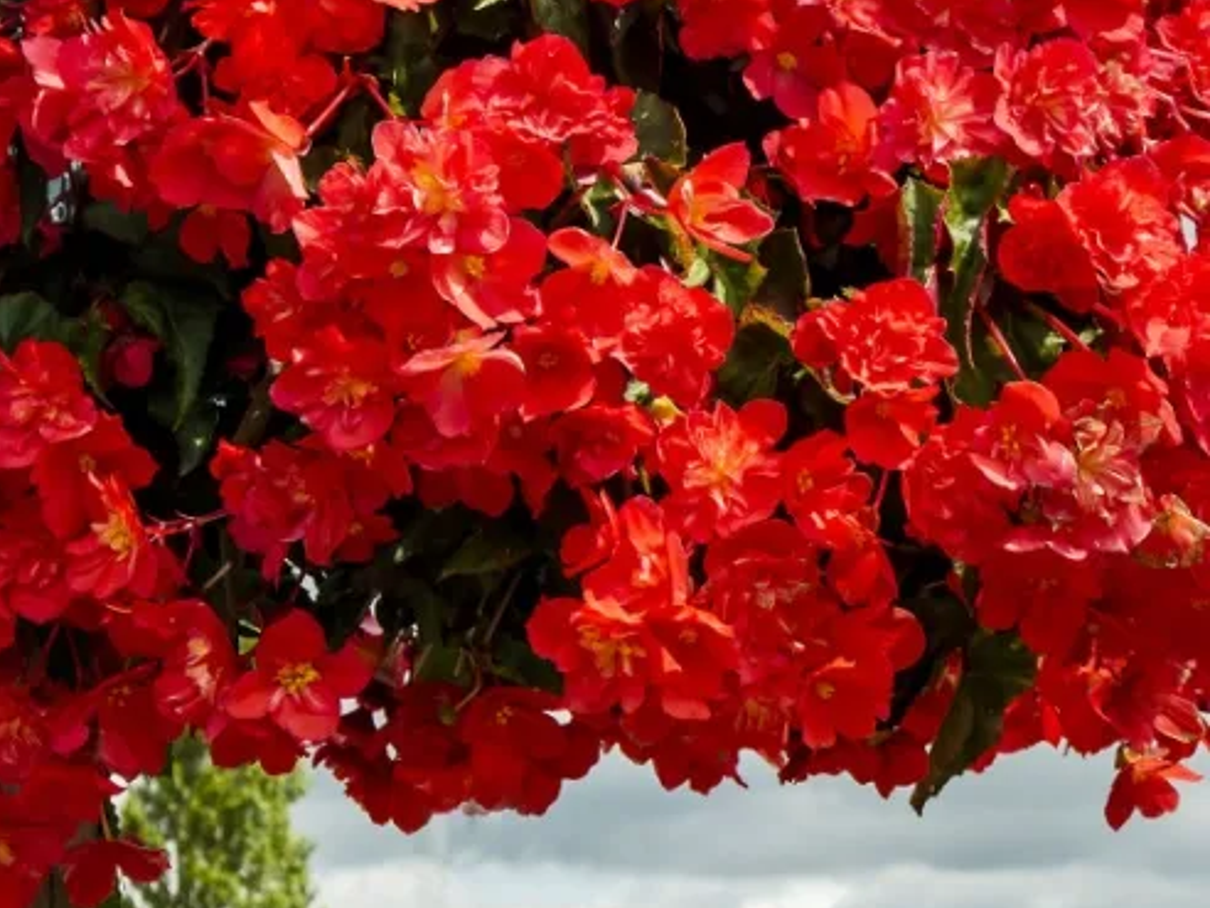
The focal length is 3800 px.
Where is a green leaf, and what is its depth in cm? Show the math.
Location: (970, 239)
Edge pixels: (960, 358), (982, 156)
Span in the image = √((982 − 960)² + (358 − 156)²) = 203 px
True span ≈ 8.7 cm
Depth = focal length × true span ÷ span in the image = 3800 × 8.7 ÷ 203 = 162.9 cm
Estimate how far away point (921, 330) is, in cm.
157.8
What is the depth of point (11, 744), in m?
1.632
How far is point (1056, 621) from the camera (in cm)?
159.7
